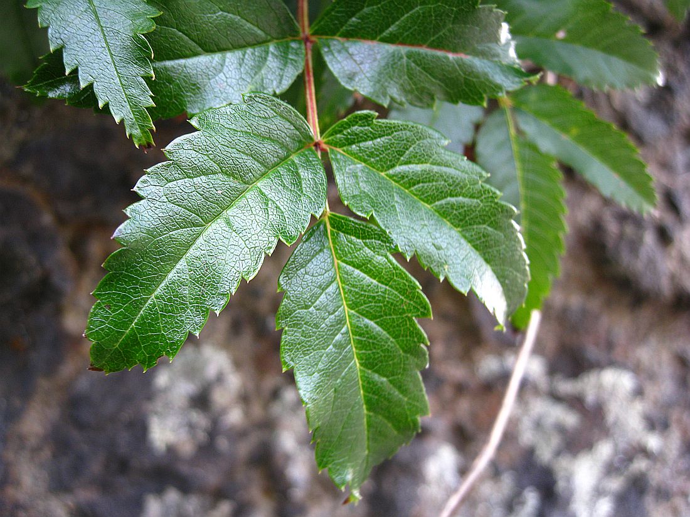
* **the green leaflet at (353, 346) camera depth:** 86 mm
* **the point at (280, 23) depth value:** 93 mm
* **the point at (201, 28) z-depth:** 86 mm
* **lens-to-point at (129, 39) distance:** 78 mm
